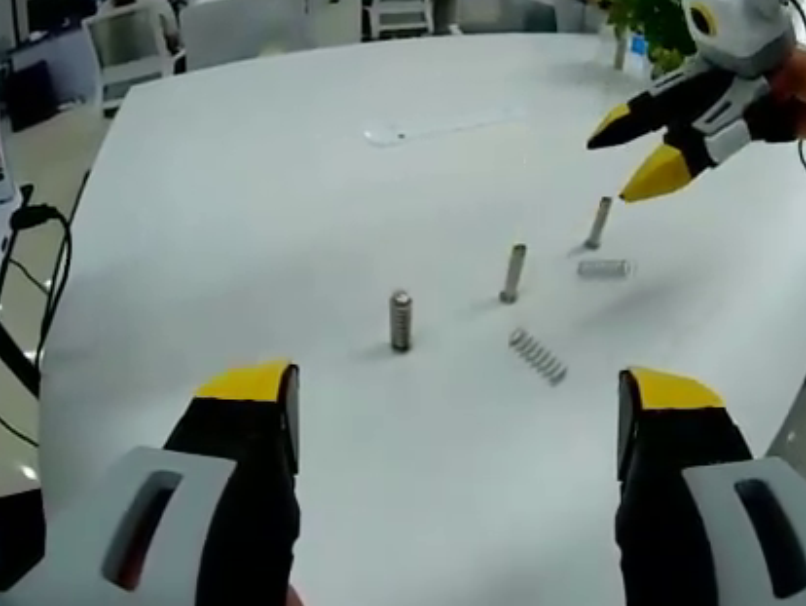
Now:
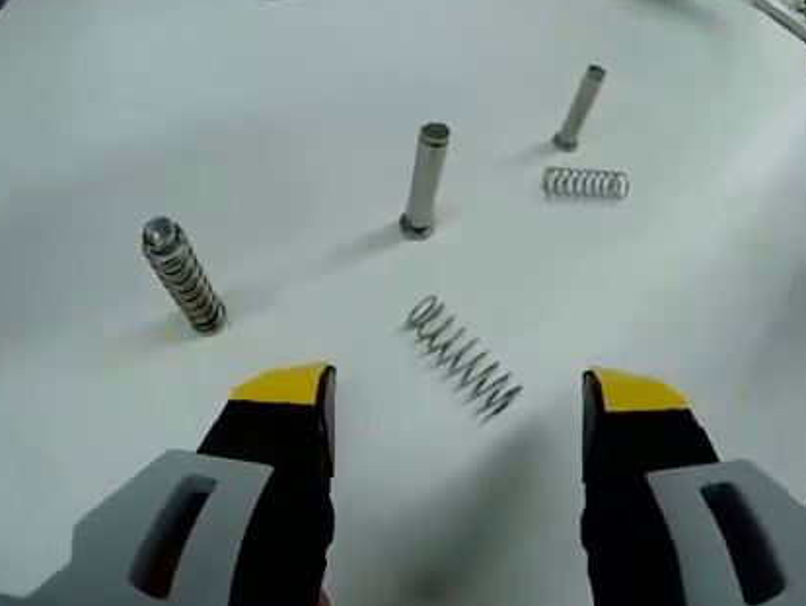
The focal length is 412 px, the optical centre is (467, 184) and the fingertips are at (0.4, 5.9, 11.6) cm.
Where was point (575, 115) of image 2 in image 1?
[597, 226]
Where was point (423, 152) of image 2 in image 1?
[514, 259]
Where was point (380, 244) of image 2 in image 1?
[488, 307]
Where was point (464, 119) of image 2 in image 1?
[530, 235]
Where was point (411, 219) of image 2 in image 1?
[506, 293]
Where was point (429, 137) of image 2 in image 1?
[517, 251]
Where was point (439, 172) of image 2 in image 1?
[521, 268]
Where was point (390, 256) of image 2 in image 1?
[495, 312]
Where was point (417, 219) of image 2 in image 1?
[508, 293]
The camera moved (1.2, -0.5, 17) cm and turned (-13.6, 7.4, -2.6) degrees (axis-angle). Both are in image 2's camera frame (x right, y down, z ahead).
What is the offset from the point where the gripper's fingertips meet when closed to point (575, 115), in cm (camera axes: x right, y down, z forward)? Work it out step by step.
Match in image 1: (597, 226)
Lens distortion: too large to triangulate
Depth by eye: about 24.7 cm
Right of the camera: about 6.7 cm
Down from the camera: about -4.2 cm
Offset = (right, down, depth) - fingertips = (6.7, -4.2, 24.7) - (0.4, 5.9, 11.6) = (6.3, -10.1, 13.1) cm
If I closed now, would that point be between the fingertips? no
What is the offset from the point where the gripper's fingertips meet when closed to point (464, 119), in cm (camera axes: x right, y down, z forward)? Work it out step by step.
Match in image 1: (530, 235)
Lens distortion: too large to triangulate
Depth by eye: about 26.3 cm
Right of the camera = (x - centre x) * depth / focal length = (464 - 467) * 26.3 / 412 = -0.2 cm
Down from the camera = (y - centre y) * depth / focal length = (119 - 184) * 26.3 / 412 = -4.1 cm
Offset = (right, down, depth) - fingertips = (-0.2, -4.1, 26.3) - (0.4, 5.9, 11.6) = (-0.6, -10.0, 14.7) cm
If I closed now, would that point be between the fingertips? no
